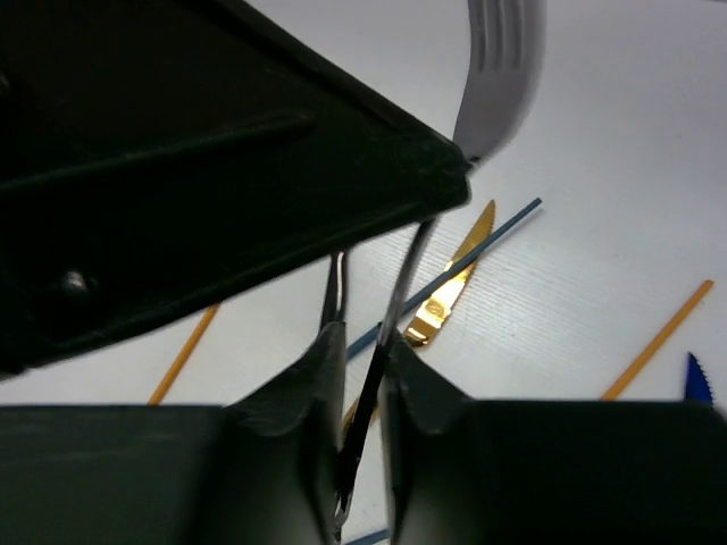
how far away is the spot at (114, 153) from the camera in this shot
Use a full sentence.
From where the picture was taken, the spot at (114, 153) is about 67mm away.
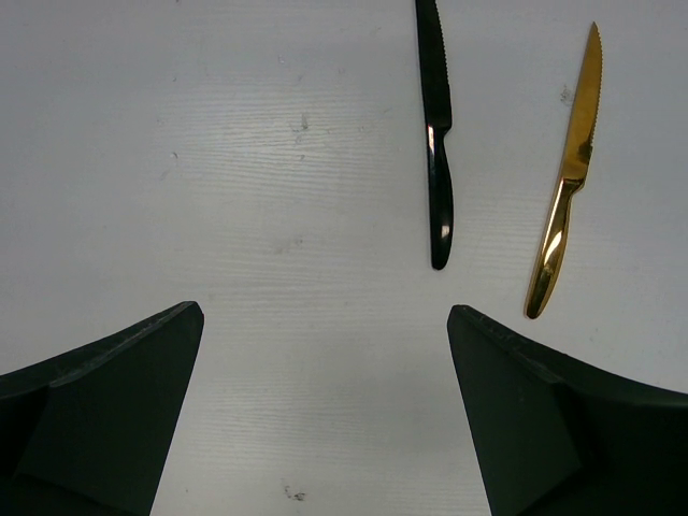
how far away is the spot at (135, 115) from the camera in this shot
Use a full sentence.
From where the picture was taken, the spot at (135, 115) is about 300mm away.
